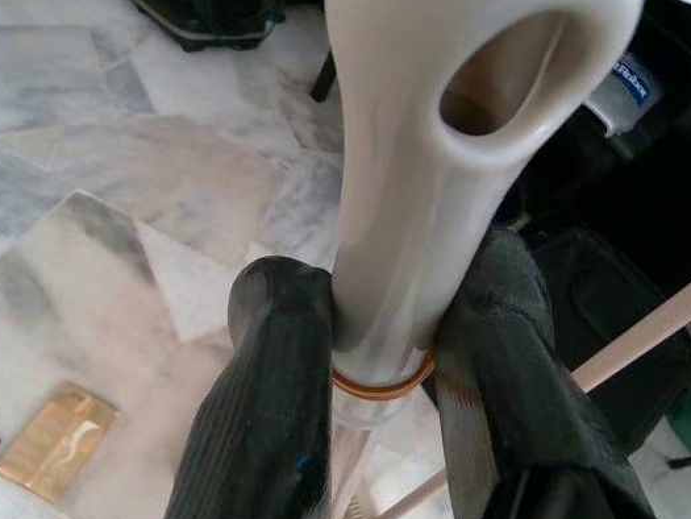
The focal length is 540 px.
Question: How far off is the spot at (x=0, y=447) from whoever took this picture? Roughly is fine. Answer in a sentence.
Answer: Along the camera's viewing axis, the spot at (x=0, y=447) is 721 mm out.

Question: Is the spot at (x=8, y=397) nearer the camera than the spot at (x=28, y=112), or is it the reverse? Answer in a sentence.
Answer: Comparing the spot at (x=8, y=397) and the spot at (x=28, y=112), the smaller distance from the camera belongs to the spot at (x=8, y=397).

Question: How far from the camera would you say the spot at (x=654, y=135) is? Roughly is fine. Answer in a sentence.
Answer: The range from the camera to the spot at (x=654, y=135) is 1020 mm.

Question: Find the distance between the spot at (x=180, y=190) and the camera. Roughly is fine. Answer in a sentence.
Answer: The distance from the camera to the spot at (x=180, y=190) is 1091 mm.

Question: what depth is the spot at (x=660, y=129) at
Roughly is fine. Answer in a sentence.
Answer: The range from the camera to the spot at (x=660, y=129) is 1029 mm.

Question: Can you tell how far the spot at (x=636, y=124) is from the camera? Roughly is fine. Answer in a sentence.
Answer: The spot at (x=636, y=124) is at a depth of 1012 mm.

